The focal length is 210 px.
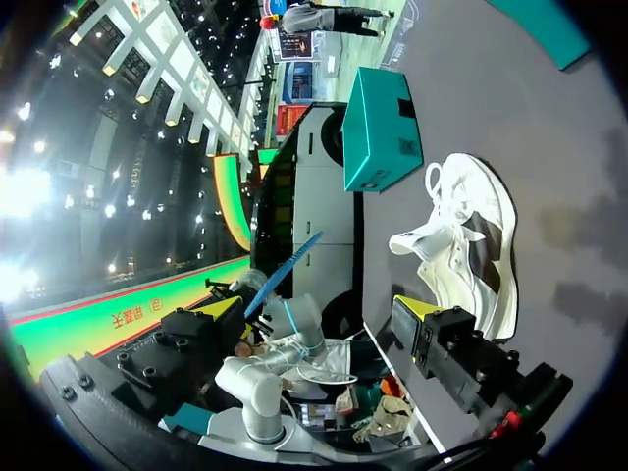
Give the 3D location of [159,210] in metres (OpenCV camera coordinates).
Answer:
(-4.406, -0.422, 4.543)

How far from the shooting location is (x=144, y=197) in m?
4.031

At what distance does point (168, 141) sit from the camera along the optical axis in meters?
4.568

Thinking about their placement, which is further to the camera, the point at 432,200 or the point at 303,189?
the point at 303,189

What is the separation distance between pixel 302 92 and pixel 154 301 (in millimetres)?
7892

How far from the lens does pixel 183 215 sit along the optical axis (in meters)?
5.417

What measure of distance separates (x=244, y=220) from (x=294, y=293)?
4436 millimetres

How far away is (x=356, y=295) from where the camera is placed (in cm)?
270.0

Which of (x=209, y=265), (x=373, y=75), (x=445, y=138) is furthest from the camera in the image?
(x=209, y=265)

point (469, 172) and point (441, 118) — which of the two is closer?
point (469, 172)

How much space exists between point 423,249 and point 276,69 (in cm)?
920.7

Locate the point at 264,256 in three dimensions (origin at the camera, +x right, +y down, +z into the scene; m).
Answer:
(-0.738, 0.423, 2.769)

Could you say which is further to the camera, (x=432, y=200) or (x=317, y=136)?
(x=317, y=136)

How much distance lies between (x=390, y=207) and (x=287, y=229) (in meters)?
2.273

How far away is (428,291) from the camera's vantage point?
0.411 meters

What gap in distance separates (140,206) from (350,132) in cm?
565.8

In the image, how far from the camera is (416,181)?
47.9cm

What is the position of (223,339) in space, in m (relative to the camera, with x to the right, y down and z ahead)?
(-0.044, 0.053, 0.079)

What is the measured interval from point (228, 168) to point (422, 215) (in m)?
6.971

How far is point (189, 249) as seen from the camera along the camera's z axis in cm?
566.0

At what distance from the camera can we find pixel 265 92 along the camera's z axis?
6.769 metres

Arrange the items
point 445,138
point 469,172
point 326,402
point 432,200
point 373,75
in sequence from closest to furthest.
point 469,172, point 445,138, point 432,200, point 373,75, point 326,402

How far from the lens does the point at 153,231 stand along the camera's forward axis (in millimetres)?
4337
